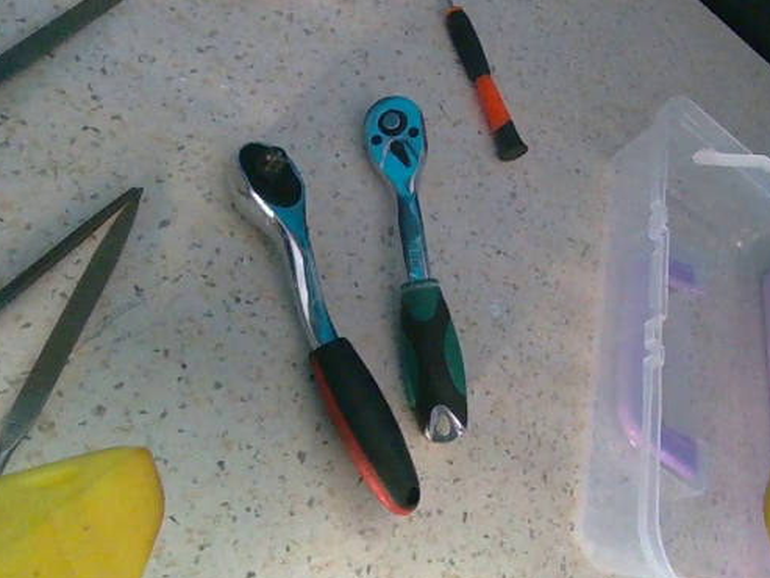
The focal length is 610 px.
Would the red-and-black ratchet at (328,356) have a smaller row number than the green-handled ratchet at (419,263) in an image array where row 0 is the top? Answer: no
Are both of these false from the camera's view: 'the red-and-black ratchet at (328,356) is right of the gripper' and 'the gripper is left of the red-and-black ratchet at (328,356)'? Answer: yes
